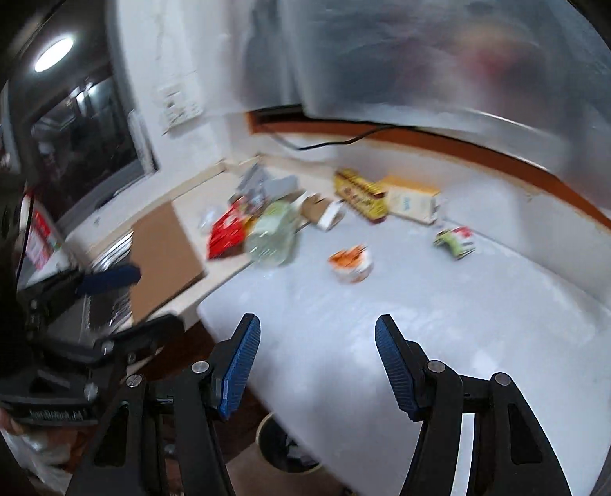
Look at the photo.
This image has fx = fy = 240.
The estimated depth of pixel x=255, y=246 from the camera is 35.8cm.
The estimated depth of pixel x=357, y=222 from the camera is 42.1cm.
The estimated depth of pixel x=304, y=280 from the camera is 34.5cm.
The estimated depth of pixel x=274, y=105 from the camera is 48.1cm.
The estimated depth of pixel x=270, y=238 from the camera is 34.6cm.
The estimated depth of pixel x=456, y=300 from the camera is 25.8cm.
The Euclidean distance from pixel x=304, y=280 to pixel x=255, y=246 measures 8.9cm.
